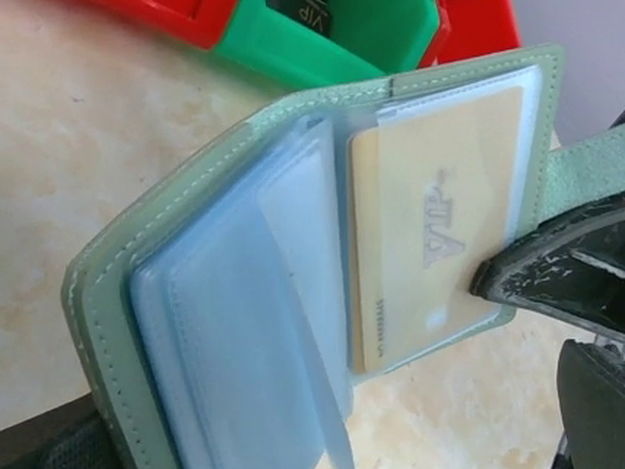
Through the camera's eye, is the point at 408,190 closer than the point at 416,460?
Yes

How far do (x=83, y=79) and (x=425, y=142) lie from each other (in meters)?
0.178

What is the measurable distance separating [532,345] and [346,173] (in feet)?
1.289

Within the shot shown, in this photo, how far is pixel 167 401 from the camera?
0.105 m

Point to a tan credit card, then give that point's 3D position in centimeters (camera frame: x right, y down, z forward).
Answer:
[431, 219], at (3.4, -0.4, 17.8)

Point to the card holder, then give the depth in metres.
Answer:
(102, 351), 0.096 metres

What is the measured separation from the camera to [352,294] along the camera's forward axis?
17.4 cm

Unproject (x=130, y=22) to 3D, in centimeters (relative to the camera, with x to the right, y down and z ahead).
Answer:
(-8.4, -9.8, 31.2)

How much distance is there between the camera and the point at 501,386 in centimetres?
44.1

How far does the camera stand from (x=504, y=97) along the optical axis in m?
0.169

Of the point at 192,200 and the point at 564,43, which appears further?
the point at 564,43

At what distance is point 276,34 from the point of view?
1.033ft

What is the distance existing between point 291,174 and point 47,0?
7.93 inches

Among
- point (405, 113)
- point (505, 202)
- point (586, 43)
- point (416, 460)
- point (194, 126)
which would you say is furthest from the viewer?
point (586, 43)

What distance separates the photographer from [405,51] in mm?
369

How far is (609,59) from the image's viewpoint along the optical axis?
684mm

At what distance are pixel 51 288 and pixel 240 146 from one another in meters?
0.146

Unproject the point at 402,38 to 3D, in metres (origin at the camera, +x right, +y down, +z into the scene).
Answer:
(0.053, -0.114, 0.372)

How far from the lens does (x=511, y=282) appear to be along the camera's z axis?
20.2 cm
